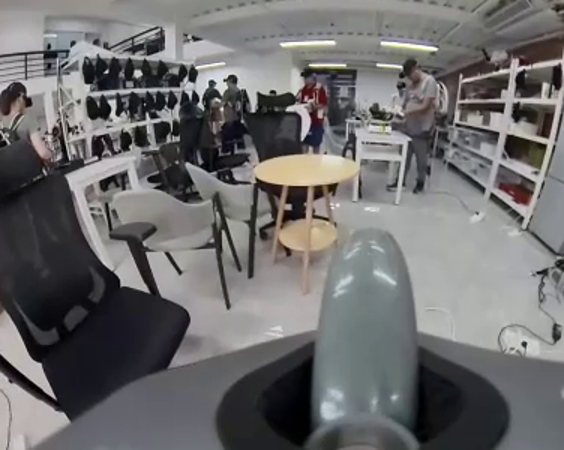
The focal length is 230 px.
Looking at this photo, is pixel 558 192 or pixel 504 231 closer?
pixel 558 192

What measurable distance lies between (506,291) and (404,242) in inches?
34.62

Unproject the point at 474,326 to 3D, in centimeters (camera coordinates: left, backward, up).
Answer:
(-101.4, -88.8, -58.8)

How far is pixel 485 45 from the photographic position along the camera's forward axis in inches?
100.70

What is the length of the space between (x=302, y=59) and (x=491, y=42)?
15.013ft

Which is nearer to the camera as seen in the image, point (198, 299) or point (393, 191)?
point (198, 299)

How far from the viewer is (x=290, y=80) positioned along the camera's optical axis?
5411 millimetres

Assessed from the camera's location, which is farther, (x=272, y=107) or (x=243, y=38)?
(x=243, y=38)

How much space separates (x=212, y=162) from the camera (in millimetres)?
2546

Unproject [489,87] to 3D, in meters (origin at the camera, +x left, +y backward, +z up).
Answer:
(-3.477, -2.475, 2.500)

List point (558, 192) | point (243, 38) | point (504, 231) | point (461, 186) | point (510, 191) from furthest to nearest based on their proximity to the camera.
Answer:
point (243, 38), point (461, 186), point (510, 191), point (504, 231), point (558, 192)

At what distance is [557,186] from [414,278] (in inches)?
67.96

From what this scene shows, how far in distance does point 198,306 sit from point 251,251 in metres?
0.457

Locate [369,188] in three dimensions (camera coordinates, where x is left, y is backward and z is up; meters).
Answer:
(-1.142, -2.803, 0.494)

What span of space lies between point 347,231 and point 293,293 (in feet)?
2.731

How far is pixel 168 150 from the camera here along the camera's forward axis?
274.9 cm

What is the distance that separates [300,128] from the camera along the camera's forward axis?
6.292ft

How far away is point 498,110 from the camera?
224.3 cm

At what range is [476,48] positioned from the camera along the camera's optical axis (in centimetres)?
285.5

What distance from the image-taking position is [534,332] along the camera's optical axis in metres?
0.699

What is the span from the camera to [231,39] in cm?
438.5

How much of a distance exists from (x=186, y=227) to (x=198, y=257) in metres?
0.800

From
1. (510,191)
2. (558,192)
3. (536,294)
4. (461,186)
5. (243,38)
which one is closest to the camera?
(536,294)
